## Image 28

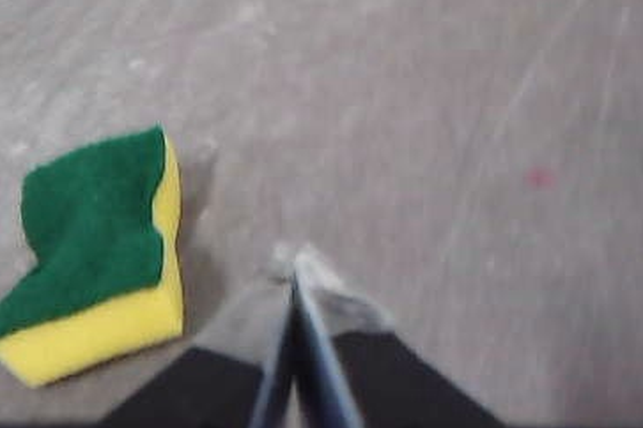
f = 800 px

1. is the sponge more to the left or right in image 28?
left
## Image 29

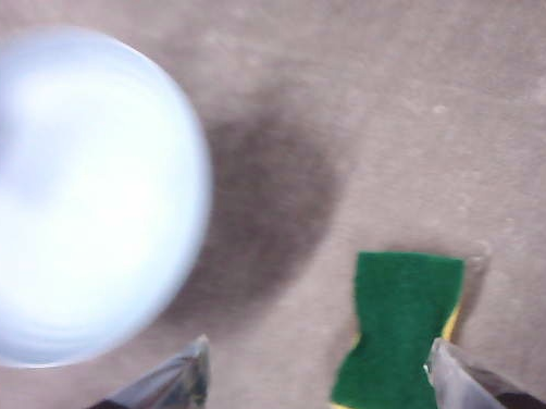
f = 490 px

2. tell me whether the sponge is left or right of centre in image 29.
right
